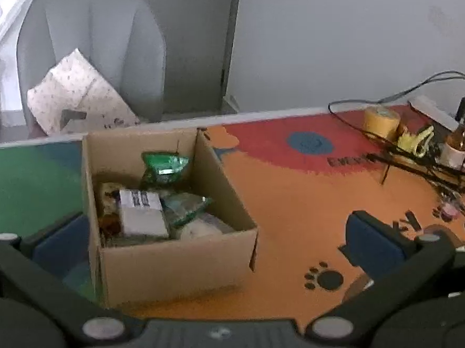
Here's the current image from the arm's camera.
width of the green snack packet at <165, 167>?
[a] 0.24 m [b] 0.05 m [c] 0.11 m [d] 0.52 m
[b] 0.05 m
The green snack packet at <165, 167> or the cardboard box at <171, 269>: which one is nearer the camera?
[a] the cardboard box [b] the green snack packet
[a] the cardboard box
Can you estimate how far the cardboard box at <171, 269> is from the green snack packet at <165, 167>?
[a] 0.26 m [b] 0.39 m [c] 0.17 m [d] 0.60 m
[c] 0.17 m
